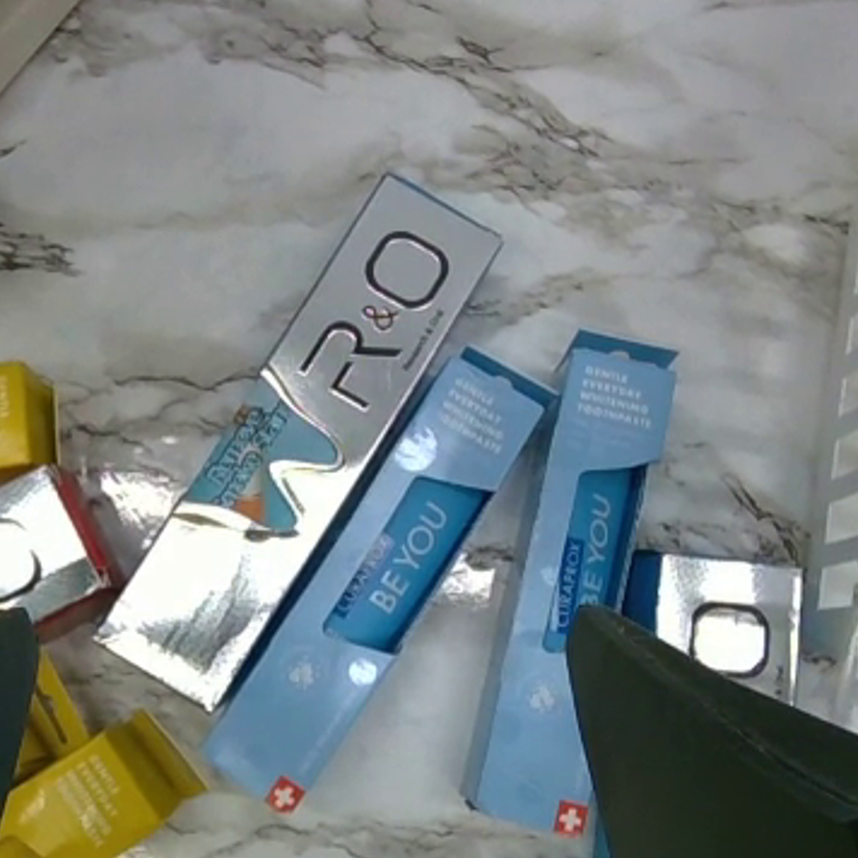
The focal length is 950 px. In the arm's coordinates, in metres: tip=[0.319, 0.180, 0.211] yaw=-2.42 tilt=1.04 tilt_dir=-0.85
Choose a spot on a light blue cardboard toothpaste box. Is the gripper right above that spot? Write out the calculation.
Light blue cardboard toothpaste box: at (309, 683)
Where the gripper would land: (320, 650)
Gap right in the image ≈ -0.004 m
Gap up in the image ≈ -0.011 m
Image right, in the arm's axes = (cos(yaw), sin(yaw)) = (cos(-2.42), sin(-2.42)) = (-0.751, -0.661)
Image up, in the arm's axes = (-sin(yaw), cos(yaw)) = (0.661, -0.751)
Move = gap right × image right + gap up × image up = -0.004 × (-0.751, -0.661) + (-0.011) × (0.661, -0.751) = (-0.004, 0.011) m
New position = tip + move = (0.319, 0.180) + (-0.004, 0.011) = (0.315, 0.191) m
Distance to move = √((-0.004)² + 0.011²) = 0.012 m
Lined up (within 0.02 m)? 0.012 < 0.02, so yes
